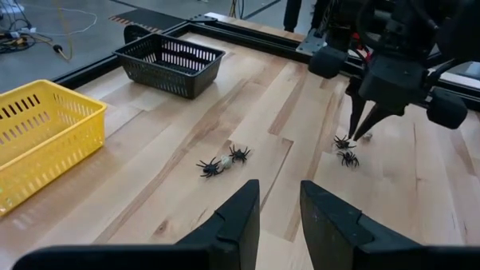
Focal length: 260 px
Prompt: If the black spider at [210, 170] were picked up and set down at the yellow bin at [52, 119], which way would it have moved across the image: left or right?
Response: left

Prompt: From the yellow bin at [52, 119], is the black spider down or up in the frame?
Response: down

Prompt: If the gripper moves 0.3 metres forward, will its fingertips overshoot the yellow bin at [52, 119]?
Response: yep

